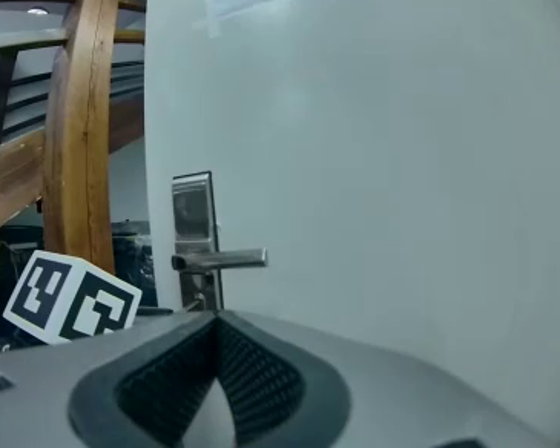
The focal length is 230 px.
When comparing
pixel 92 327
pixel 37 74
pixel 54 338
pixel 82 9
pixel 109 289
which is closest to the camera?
pixel 54 338

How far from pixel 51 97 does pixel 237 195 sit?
0.673 meters

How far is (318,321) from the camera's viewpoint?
0.317m

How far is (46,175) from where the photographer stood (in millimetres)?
415

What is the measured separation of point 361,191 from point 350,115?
98 mm

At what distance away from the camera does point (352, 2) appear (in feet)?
0.877

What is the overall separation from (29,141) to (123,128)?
0.398 metres

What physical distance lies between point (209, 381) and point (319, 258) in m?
0.226

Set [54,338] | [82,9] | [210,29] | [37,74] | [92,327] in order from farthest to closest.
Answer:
[37,74] → [82,9] → [210,29] → [92,327] → [54,338]

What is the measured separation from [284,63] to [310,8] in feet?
0.359

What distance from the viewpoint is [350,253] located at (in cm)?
30.5

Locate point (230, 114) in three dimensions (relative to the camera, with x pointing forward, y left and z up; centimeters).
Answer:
(31.3, 6.7, 16.2)

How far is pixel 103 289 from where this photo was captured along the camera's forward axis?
0.142 meters

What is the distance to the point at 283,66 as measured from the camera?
295 millimetres

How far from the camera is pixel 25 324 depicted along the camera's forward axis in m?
0.096

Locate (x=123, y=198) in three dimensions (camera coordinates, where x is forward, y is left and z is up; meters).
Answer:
(1.840, 1.456, 0.212)

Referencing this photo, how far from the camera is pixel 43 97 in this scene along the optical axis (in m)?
1.070

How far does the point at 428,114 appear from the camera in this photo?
273mm

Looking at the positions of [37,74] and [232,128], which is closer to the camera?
[232,128]

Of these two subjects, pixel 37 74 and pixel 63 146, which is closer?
pixel 63 146

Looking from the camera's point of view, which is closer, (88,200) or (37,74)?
(88,200)

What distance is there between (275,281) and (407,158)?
23.4 centimetres

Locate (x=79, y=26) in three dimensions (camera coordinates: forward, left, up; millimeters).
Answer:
(365, 561, 585)
